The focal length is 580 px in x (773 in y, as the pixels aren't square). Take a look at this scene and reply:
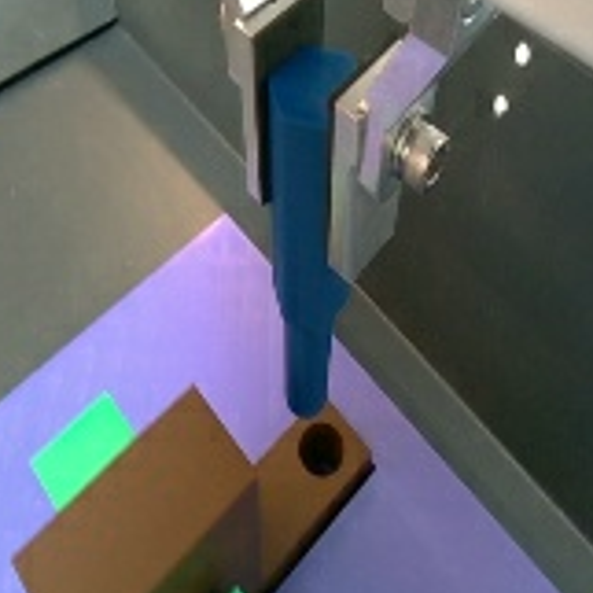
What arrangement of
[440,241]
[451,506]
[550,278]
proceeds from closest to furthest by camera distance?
[451,506] → [550,278] → [440,241]

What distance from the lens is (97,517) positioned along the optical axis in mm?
151

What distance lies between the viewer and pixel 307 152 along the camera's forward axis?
132 millimetres

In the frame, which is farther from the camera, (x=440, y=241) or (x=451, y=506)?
(x=440, y=241)

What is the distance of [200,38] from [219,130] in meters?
0.05

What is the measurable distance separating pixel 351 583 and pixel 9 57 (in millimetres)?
395

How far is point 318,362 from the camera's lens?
18.9 cm

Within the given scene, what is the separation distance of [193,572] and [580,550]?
218 millimetres

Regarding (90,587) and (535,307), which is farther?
(535,307)

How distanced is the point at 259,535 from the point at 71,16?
39.8cm

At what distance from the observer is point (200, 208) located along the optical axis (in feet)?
1.28

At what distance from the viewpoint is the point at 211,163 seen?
41.1 cm

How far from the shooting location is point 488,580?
8.83 inches

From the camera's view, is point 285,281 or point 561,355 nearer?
point 285,281

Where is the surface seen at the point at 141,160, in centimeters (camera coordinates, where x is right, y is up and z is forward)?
(-11.0, 7.2, 41.0)

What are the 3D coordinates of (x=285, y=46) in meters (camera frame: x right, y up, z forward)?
(-0.003, 0.044, 0.138)

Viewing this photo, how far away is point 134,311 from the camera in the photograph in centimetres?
28.1

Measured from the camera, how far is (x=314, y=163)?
0.13 meters

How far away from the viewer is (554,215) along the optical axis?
26.4 cm

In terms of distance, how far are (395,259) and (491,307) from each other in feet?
0.20

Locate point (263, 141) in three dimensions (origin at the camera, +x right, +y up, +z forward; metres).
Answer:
(-0.008, 0.029, 0.146)

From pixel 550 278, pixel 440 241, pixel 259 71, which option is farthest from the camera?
pixel 440 241

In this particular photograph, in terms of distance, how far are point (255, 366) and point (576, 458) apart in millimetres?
162
